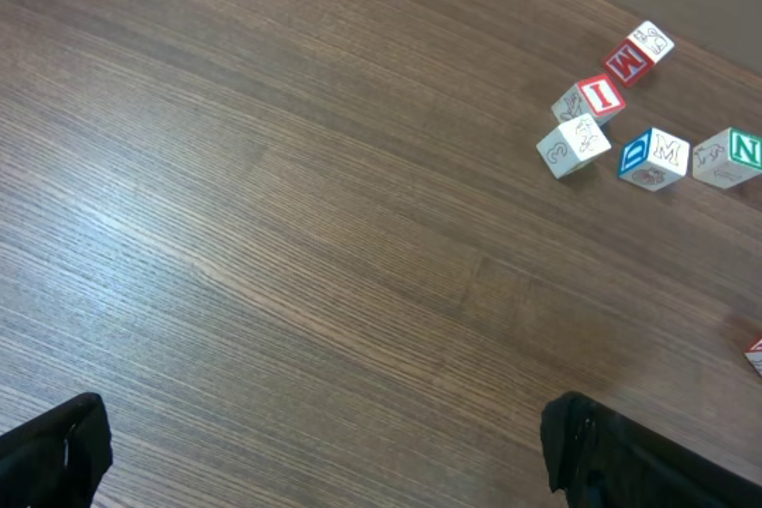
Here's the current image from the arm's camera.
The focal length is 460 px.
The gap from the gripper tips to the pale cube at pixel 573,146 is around 29.7 cm.
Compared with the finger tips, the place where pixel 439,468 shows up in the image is lower.
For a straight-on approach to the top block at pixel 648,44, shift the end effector 24.6 cm to the right and 6.4 cm up.
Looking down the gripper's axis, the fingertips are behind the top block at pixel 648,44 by 32.1 cm.
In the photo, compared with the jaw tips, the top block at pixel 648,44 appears higher.
